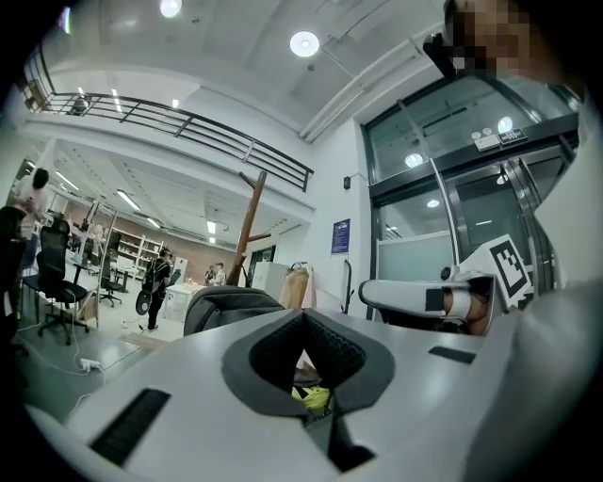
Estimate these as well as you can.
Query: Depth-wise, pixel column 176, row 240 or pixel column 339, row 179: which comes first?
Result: pixel column 339, row 179
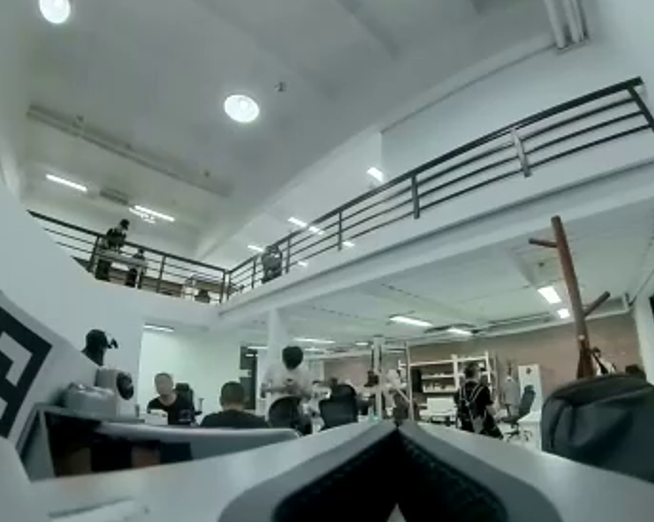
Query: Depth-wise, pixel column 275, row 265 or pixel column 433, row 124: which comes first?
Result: pixel column 433, row 124
